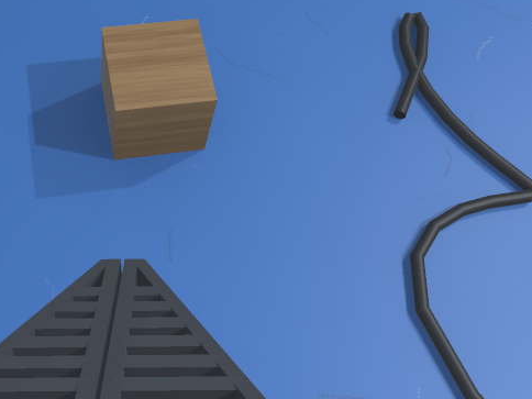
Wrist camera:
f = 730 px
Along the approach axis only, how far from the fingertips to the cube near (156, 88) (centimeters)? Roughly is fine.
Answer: The approach-axis offset between the TCP and the cube near (156, 88) is 10 centimeters.
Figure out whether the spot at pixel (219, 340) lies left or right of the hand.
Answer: The lateral correction needed for the spot at pixel (219, 340) is to the right.
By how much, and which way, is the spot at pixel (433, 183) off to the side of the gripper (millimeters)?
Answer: The lateral move that lines the hand up with the spot at pixel (433, 183) is 92 millimeters to the right.
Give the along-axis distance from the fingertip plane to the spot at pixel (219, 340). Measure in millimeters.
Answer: Along where the gripper points, the separation between its tips and the spot at pixel (219, 340) is 61 millimeters.
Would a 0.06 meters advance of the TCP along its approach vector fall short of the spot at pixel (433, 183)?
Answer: Yep
